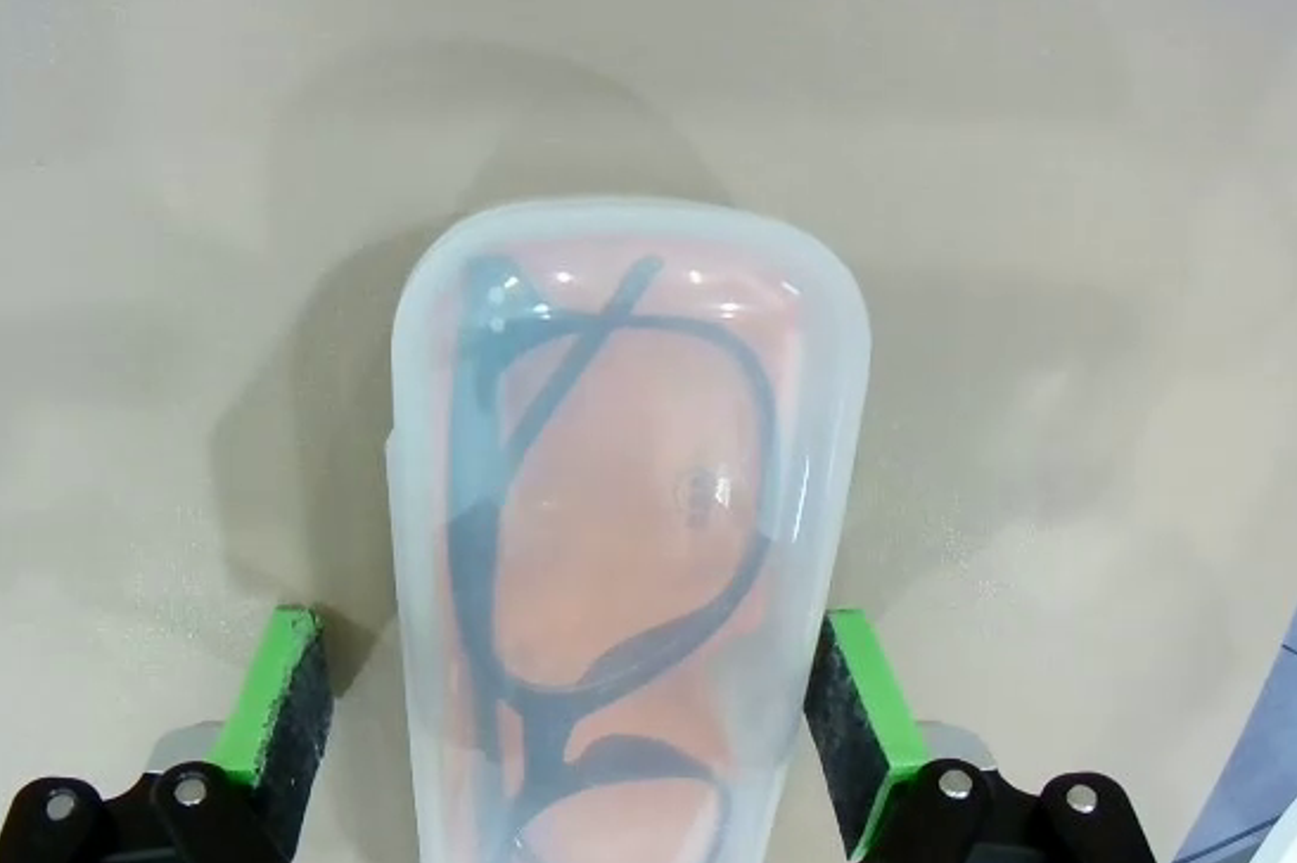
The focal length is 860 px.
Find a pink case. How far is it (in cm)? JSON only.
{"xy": [629, 555], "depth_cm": 12.4}
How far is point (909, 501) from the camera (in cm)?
13.4
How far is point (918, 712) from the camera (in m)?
0.148
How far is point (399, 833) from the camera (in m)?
0.166
